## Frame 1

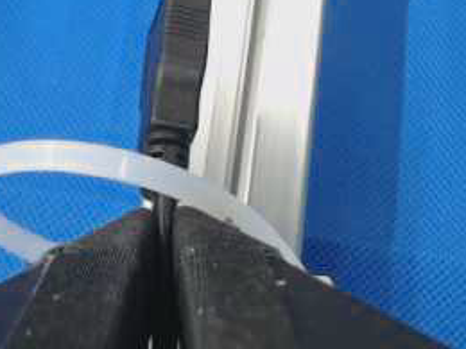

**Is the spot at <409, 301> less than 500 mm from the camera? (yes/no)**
yes

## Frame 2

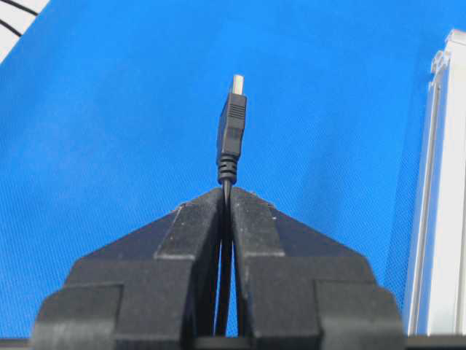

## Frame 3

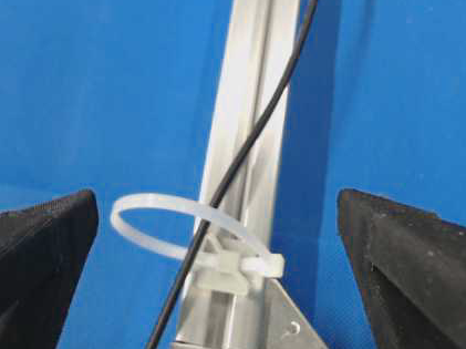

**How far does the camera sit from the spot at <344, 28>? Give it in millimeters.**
350 mm

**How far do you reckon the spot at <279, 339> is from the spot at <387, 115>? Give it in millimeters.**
125 mm

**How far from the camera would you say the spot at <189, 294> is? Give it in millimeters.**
258 mm

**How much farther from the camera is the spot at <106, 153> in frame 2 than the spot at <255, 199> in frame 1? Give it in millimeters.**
37 mm

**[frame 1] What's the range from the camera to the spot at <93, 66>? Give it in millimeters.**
251 mm

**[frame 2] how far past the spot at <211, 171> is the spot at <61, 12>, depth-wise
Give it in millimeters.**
54 mm

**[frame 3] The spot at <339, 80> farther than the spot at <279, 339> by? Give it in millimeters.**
80 mm

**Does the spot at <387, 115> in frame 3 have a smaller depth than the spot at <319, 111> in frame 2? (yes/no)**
no

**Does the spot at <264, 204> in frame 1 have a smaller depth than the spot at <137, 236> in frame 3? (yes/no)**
yes

